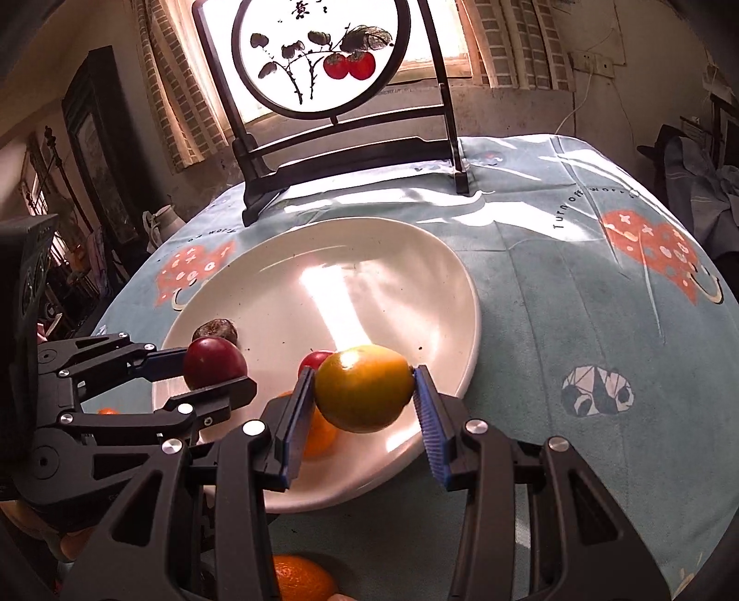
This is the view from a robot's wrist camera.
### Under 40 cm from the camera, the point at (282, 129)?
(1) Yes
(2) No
2

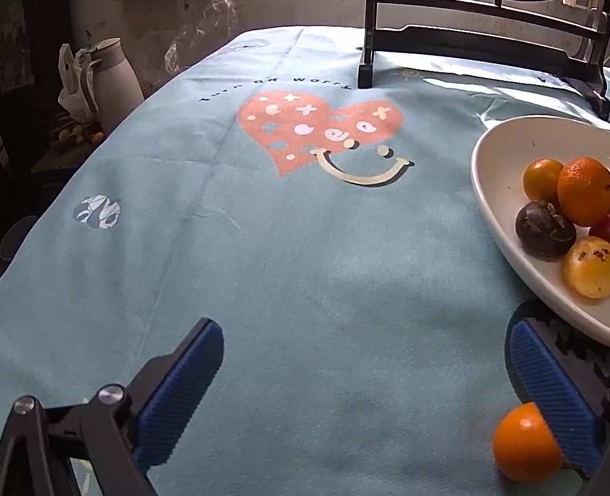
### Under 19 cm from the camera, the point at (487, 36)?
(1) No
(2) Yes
1

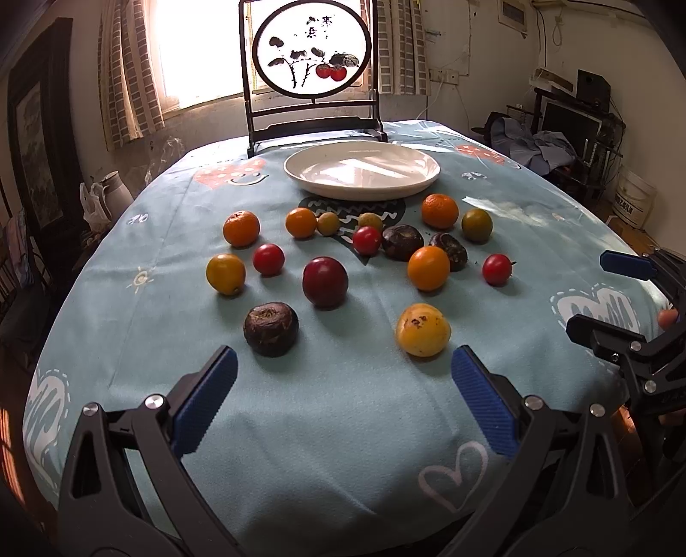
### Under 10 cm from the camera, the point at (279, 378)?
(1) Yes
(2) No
2

